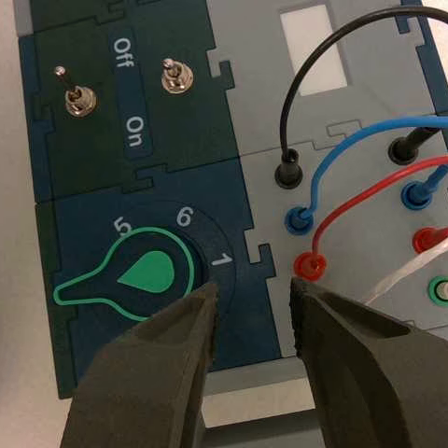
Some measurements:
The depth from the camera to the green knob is 17.5 centimeters.
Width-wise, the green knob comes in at 2.0 centimeters.
